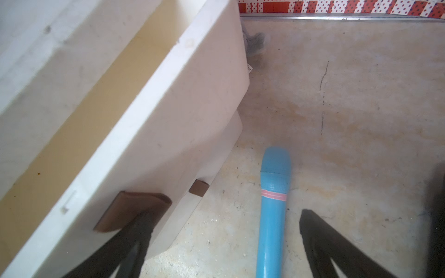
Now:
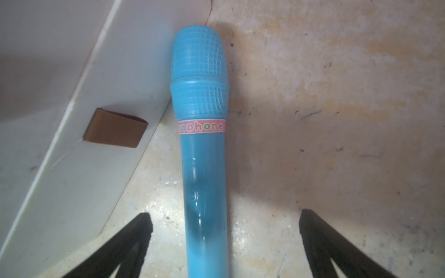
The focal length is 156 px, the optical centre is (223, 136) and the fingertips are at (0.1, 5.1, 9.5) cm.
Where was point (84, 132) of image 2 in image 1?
[189, 188]
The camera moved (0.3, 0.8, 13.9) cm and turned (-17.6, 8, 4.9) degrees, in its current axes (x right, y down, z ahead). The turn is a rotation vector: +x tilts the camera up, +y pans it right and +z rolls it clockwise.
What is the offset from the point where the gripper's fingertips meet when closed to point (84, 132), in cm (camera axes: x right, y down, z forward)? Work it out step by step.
Same point in image 1: (189, 188)
Lens distortion: small
With the camera's turn undone = (189, 188) rotated by (17.6, -8, -4.9) degrees = (170, 143)
Parallax in x = 170 - 84 = 86 px
Pixels from centre = 170 - 223 = -53 px
Depth = (focal length × move right - pixels from centre × move ahead) / parallax = (156 × 0.3 - (-53) × 13.9) / 86 = (46.8 - (-736.7)) / 86 = 783.5 / 86 = 9.1 cm
Right of the camera = (x - centre x) × depth / focal length = (84 - 223) × 9.1 / 156 = -8.1 cm
Down from the camera = (y - centre y) × depth / focal length = (132 - 136) × 9.1 / 156 = -0.2 cm
From the fingertips = (right, down, depth) - fingertips = (-8.1, -0.2, 9.1) - (0.1, 5.1, 9.5) = (-8.2, -5.3, -0.4) cm
Between the fingers? no
